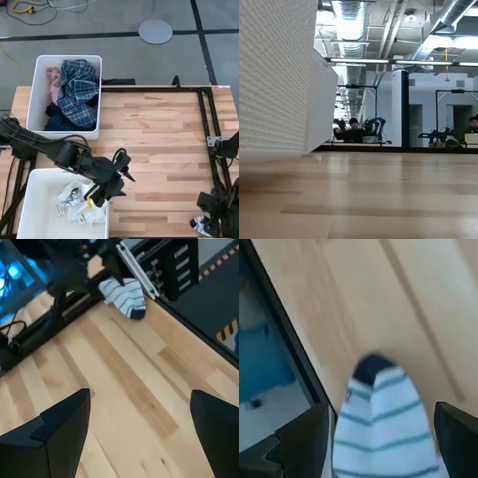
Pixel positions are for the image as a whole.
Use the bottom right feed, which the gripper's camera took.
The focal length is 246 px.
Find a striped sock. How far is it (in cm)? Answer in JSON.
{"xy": [386, 432], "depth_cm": 16.4}
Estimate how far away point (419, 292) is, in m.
0.18
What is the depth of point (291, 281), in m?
0.21
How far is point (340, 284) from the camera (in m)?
0.20
